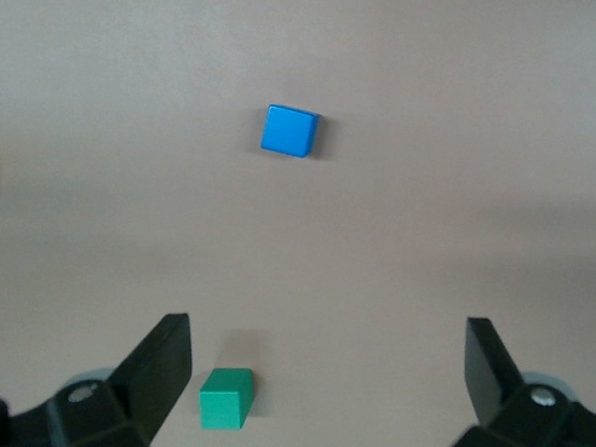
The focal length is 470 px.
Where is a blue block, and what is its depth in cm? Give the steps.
Position in the image: (290, 131)
Opposite edges: (263, 125), (316, 137)
Span in pixels = sqrt((316 - 263)^2 + (137 - 125)^2) = 54 px
Physical span ≈ 5.9 cm
Depth = focal length * physical span / span in pixels = 470 * 5.9 / 54 = 51.4 cm
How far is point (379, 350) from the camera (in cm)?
58.7
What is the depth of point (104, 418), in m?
0.098
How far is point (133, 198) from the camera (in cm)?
57.5
